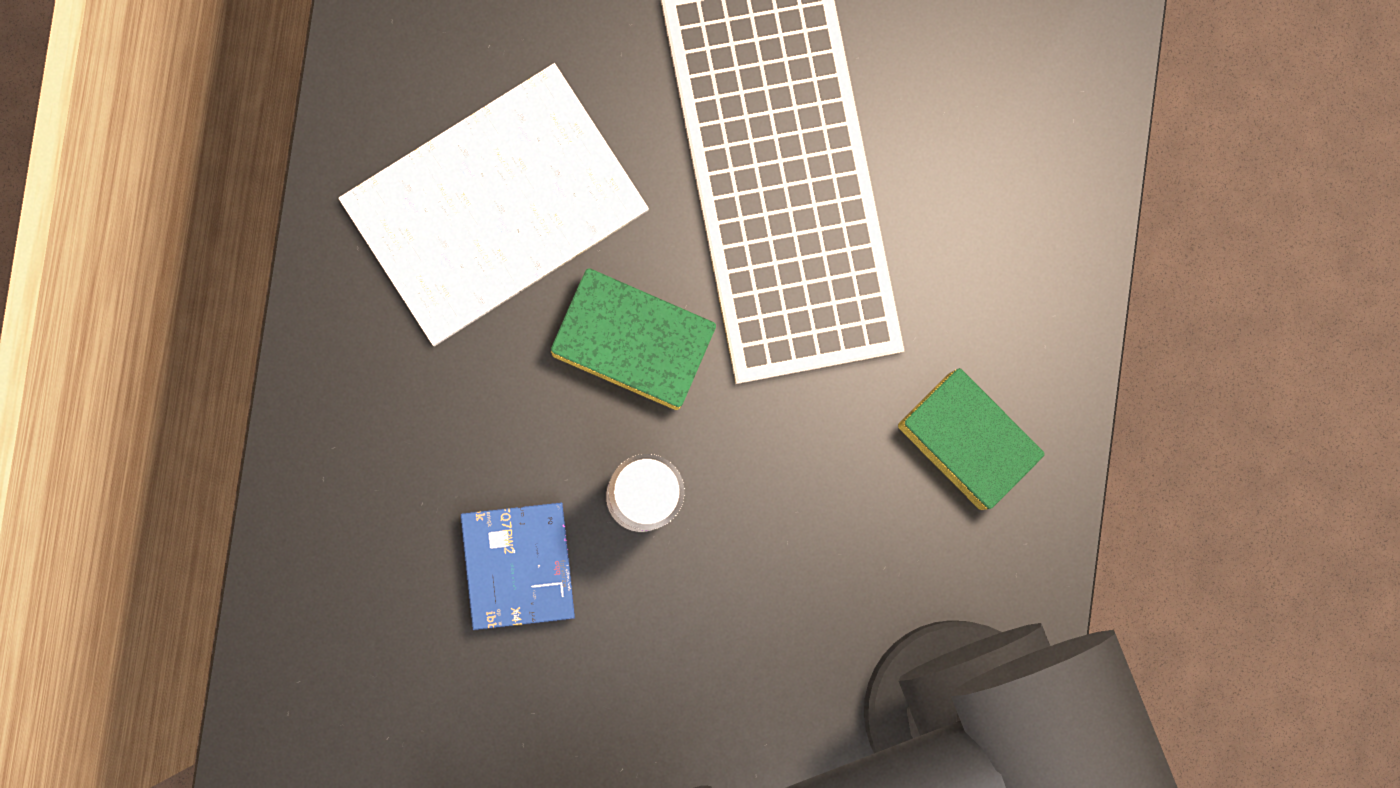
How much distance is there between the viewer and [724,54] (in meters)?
1.76

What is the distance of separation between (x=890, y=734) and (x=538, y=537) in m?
0.30

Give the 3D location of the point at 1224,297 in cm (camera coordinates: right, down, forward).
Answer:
(59.5, -10.9, 262.3)

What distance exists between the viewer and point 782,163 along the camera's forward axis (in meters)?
1.76

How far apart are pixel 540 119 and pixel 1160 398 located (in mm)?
1091

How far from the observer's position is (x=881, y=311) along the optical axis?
1.75 meters

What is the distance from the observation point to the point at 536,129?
68.99 inches

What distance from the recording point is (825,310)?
1750 millimetres

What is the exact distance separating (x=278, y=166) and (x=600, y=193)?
86.6 cm

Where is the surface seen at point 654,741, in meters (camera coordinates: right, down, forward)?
(-0.034, 0.261, 1.737)

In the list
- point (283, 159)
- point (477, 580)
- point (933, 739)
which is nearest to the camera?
point (933, 739)

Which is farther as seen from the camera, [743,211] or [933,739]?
[743,211]

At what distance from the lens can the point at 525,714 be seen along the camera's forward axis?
173.3 cm

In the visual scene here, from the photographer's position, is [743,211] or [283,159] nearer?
[743,211]

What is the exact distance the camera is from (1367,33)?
2654 mm

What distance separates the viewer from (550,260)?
1.75m

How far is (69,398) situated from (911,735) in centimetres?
66.4
